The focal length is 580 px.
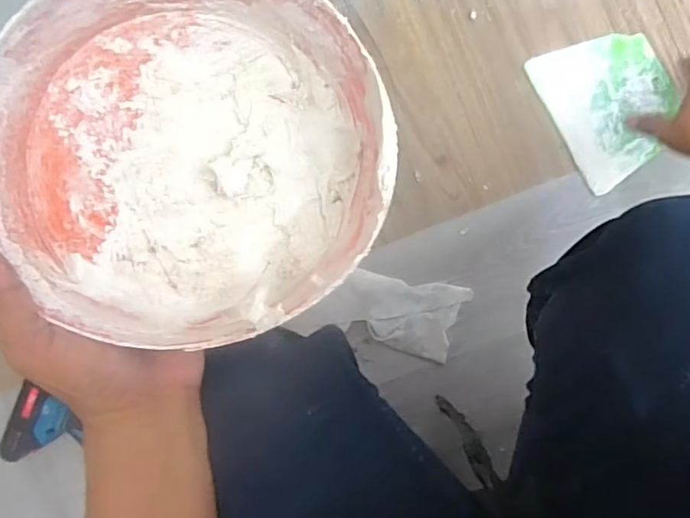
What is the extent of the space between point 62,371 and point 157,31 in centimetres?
19.7

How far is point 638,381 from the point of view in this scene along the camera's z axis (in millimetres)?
333

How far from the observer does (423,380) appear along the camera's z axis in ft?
2.19

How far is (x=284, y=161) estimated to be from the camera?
33.6 centimetres

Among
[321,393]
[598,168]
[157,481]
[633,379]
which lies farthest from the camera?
[598,168]

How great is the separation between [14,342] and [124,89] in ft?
0.51

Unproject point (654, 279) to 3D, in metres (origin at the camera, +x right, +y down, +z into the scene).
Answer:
(0.171, 0.011, 0.330)

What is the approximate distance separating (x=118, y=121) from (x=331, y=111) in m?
0.12

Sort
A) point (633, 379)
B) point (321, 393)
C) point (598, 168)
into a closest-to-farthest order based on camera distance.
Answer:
point (633, 379) < point (321, 393) < point (598, 168)

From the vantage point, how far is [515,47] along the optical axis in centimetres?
66.0

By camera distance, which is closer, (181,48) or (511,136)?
(181,48)

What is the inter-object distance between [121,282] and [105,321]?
28mm

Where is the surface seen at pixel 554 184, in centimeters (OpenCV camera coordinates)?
(23.3, -8.4, 65.4)

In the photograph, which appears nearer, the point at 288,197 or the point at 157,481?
the point at 157,481

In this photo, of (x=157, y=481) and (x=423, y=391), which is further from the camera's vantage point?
(x=423, y=391)

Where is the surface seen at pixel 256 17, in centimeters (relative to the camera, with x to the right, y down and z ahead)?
(-5.1, -13.8, 32.2)

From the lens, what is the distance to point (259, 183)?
336 mm

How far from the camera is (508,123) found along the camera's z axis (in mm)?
666

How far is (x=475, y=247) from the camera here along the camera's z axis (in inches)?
26.15

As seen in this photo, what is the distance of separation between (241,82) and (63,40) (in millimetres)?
99

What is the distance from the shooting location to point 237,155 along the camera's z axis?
0.33m

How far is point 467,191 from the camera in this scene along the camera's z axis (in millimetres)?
668

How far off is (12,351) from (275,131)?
181 millimetres
